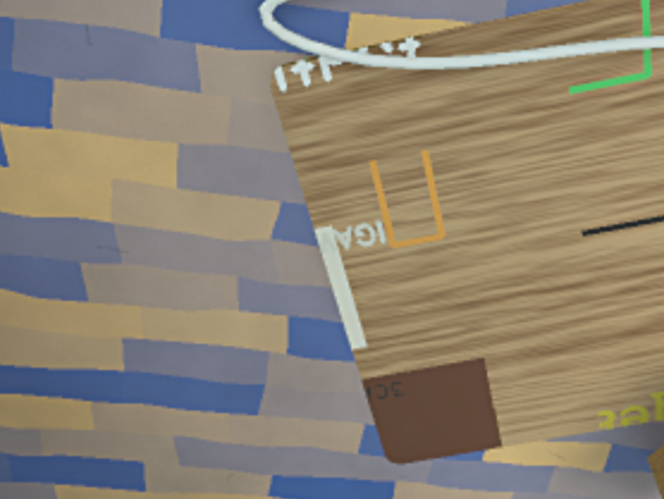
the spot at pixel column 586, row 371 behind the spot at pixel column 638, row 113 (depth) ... 6.8 centimeters.
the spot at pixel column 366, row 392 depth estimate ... 41.3 centimeters.
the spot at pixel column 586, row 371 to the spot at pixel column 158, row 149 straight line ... 23.3 centimeters.
